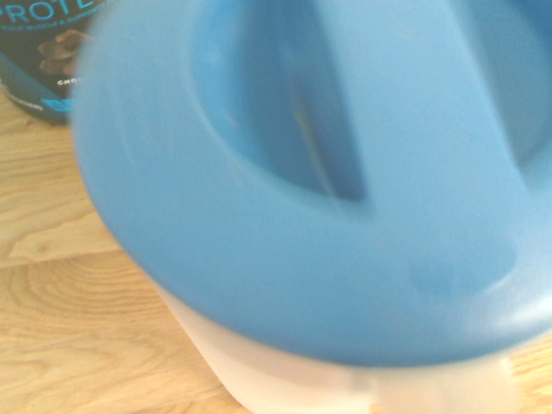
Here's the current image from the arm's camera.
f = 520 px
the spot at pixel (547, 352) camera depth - 32.7 cm
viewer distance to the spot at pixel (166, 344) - 32.0 cm
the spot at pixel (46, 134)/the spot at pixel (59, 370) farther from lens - the spot at pixel (46, 134)
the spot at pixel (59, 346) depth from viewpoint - 31.8 cm
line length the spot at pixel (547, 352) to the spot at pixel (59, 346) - 29.8 cm
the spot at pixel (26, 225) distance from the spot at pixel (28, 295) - 4.9 cm
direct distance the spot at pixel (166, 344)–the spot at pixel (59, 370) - 6.3 cm
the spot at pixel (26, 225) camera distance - 35.0 cm
